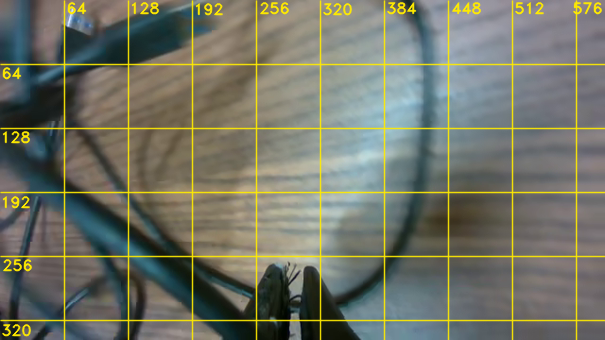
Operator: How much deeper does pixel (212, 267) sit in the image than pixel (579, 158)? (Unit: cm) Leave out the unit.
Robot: 5.6
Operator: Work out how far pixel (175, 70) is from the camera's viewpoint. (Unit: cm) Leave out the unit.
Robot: 17.4
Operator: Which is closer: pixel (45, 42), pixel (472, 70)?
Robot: pixel (472, 70)
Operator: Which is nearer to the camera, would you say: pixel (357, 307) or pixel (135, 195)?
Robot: pixel (357, 307)
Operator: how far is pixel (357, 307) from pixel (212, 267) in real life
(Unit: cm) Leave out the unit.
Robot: 7.9
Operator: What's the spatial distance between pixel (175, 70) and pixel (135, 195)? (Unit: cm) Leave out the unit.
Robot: 7.9
